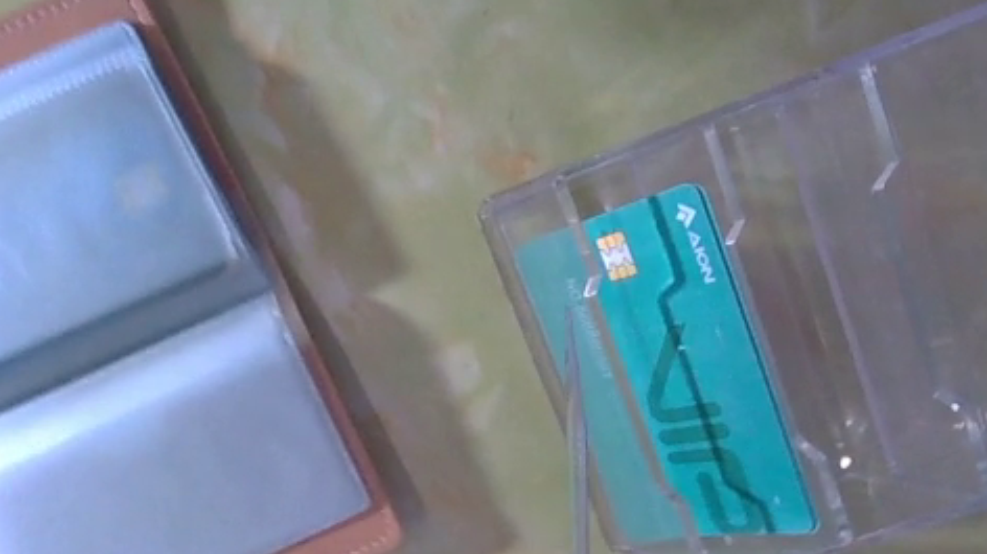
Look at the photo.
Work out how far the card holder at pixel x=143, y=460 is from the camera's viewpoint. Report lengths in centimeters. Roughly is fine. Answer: 20 centimeters
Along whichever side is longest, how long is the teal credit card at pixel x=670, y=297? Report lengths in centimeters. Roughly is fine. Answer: 8 centimeters
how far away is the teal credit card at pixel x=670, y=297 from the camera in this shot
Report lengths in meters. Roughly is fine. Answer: 0.19 meters
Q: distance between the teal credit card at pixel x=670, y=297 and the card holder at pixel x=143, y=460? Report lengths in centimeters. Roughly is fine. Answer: 14 centimeters
